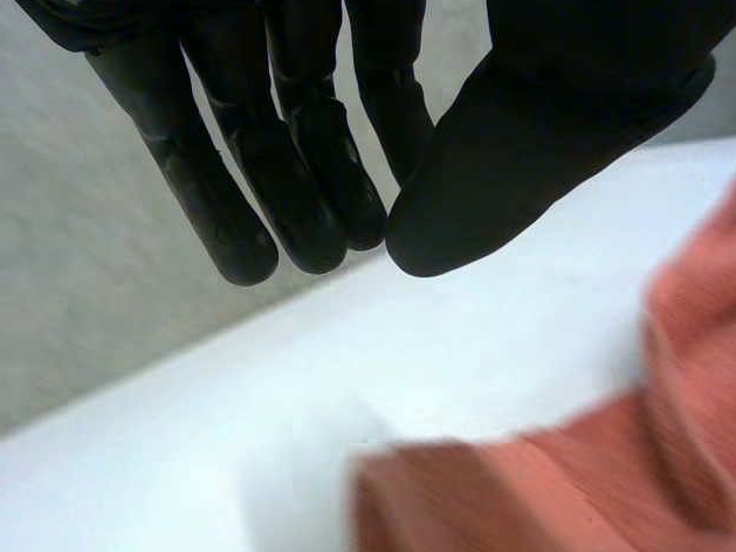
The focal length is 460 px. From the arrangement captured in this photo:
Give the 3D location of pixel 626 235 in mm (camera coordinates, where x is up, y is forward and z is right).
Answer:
(40, 447, 254)

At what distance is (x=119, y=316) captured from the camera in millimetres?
567

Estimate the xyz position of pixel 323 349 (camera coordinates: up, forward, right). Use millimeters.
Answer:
(-69, 430, -41)

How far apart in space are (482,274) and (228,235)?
1.258 feet

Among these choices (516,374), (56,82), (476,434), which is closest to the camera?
(476,434)

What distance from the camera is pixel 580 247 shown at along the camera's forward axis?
45.4 centimetres

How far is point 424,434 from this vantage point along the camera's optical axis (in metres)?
0.263

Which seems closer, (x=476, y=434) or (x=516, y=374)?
(x=476, y=434)

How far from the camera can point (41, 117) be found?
0.508 m

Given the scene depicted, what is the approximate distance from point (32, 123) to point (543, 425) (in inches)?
23.21

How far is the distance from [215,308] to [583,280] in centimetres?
44.9

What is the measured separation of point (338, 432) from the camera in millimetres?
294

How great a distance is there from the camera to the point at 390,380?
0.331 metres

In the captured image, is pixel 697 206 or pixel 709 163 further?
pixel 709 163

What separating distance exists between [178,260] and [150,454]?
0.955ft

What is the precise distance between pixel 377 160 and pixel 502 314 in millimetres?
381

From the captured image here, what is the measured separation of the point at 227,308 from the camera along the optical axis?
619 mm

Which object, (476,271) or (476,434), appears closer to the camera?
(476,434)

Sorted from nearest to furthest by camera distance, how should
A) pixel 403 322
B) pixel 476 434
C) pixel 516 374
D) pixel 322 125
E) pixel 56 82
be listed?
pixel 322 125, pixel 476 434, pixel 516 374, pixel 403 322, pixel 56 82

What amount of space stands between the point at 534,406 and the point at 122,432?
364 mm

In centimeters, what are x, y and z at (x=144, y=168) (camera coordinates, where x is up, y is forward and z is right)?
(13.1, 55.7, -27.2)

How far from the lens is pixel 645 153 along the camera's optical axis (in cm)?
71.9

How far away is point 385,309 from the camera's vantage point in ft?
1.552
